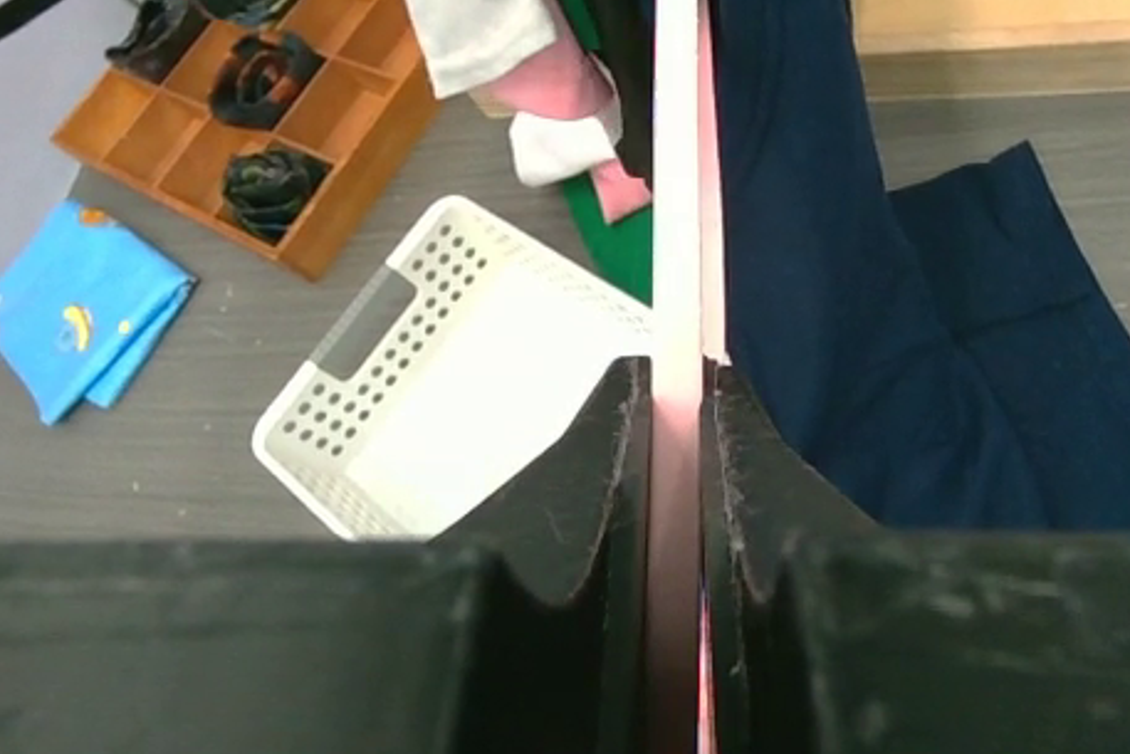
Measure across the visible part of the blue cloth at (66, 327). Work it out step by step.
Physical span ≈ 14.9 cm
Endpoints: (23, 380), (139, 239)
Span in the image = √((139 − 23)² + (380 − 239)²) = 183 px
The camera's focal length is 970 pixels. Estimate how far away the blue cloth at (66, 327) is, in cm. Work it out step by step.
Distance from the camera = focal length × physical span / span in the image = 970 × 14.9 / 183 = 79.0 cm
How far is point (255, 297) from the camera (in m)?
0.781
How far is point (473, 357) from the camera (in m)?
0.680
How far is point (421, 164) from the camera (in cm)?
79.1
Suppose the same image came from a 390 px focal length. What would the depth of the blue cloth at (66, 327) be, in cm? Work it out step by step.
Distance from the camera = focal length × physical span / span in the image = 390 × 14.9 / 183 = 31.8 cm
